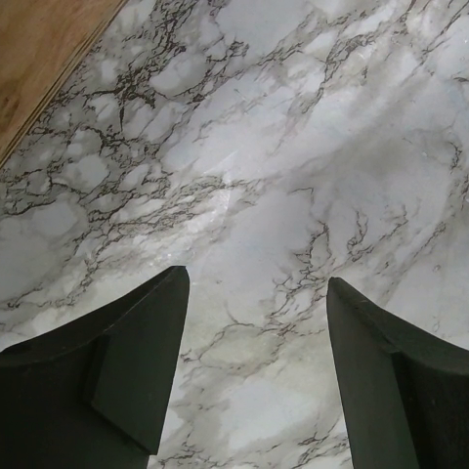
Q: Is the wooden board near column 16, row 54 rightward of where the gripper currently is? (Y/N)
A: N.
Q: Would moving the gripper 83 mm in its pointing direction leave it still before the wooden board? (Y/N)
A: Y.
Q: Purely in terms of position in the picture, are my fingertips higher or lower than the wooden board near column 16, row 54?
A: Lower.
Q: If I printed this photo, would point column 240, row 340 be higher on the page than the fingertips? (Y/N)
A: N.
